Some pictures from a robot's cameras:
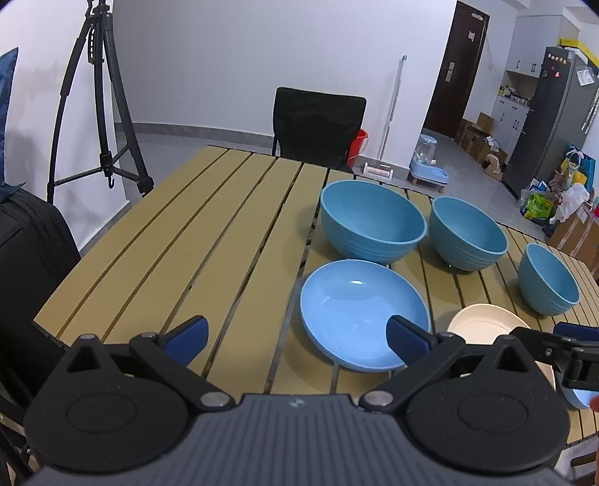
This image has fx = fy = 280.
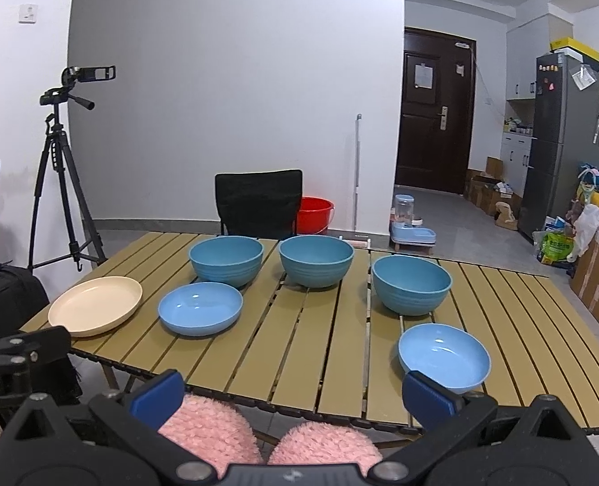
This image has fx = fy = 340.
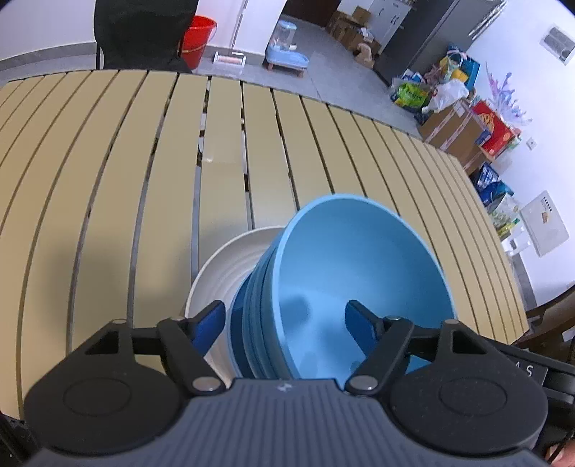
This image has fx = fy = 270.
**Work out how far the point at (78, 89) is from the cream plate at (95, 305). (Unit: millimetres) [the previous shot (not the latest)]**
2548 mm

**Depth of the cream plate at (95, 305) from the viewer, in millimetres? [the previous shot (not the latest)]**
559 mm

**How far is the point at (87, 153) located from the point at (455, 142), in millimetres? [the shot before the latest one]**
4096 mm

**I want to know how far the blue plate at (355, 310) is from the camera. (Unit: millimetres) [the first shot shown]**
314 mm

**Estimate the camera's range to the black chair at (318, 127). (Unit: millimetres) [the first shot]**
974 mm

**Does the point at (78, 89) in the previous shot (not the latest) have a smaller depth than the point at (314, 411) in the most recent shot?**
no

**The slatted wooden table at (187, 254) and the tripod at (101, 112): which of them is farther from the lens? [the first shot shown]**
the tripod

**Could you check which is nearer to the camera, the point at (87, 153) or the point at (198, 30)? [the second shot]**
the point at (198, 30)

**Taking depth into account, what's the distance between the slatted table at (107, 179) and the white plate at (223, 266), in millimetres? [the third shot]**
171 mm

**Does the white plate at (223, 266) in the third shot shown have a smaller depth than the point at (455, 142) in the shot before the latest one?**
yes

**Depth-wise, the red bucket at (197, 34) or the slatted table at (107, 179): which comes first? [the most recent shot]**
the slatted table

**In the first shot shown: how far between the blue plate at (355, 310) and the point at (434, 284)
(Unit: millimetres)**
149 mm

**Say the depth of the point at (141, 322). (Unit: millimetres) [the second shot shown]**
530 mm

